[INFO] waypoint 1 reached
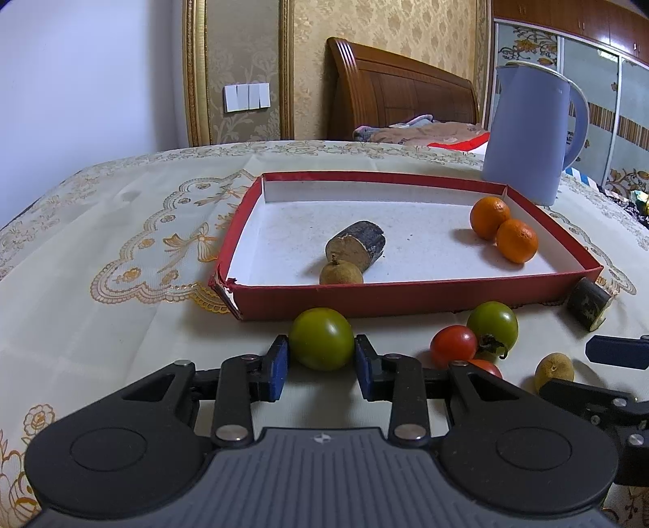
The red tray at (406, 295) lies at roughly 17.6 centimeters from the camera.
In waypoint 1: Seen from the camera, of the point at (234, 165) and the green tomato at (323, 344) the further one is the point at (234, 165).
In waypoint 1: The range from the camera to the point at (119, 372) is 14.7 centimeters.
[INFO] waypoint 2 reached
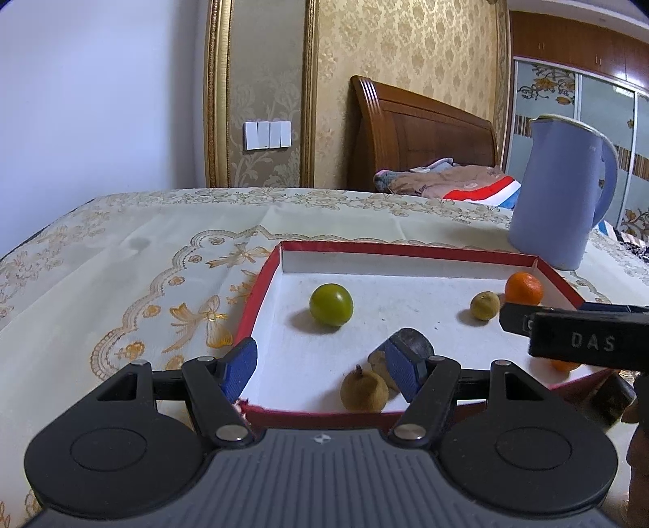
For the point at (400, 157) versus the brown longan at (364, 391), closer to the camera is the brown longan at (364, 391).
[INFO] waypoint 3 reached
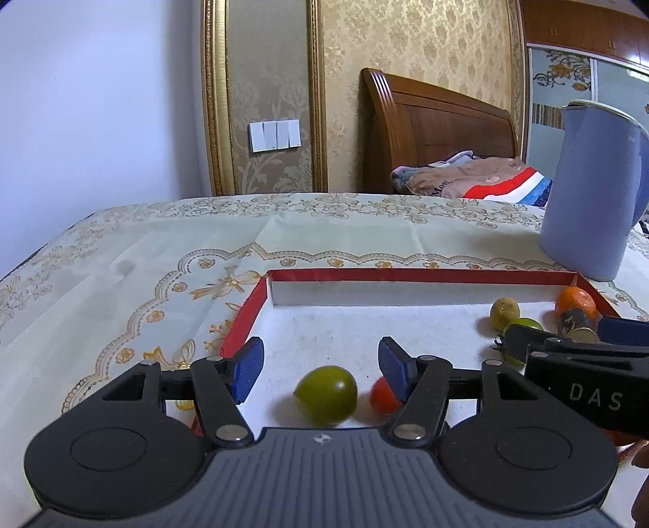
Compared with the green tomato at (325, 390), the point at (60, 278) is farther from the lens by 16.9 centimeters.
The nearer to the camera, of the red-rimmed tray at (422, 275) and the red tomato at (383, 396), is the red tomato.
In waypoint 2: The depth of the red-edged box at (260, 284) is 24.4 centimeters.
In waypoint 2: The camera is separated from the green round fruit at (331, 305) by 23.3 centimeters.
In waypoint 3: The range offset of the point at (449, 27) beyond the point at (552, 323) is 101.7 centimeters.
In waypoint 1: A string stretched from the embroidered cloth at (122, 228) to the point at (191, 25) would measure 74.2 centimeters.
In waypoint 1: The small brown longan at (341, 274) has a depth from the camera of 19.2 centimeters.
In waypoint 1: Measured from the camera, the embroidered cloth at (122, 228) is 29.6 centimeters away.
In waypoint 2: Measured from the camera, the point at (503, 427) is 5.4 centimeters away.
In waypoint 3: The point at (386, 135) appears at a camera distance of 106.7 centimeters.
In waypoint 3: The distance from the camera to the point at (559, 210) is 32.2 centimeters.
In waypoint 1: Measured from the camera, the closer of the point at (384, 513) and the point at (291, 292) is the point at (384, 513).
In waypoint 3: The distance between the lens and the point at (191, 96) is 73.1 centimeters.
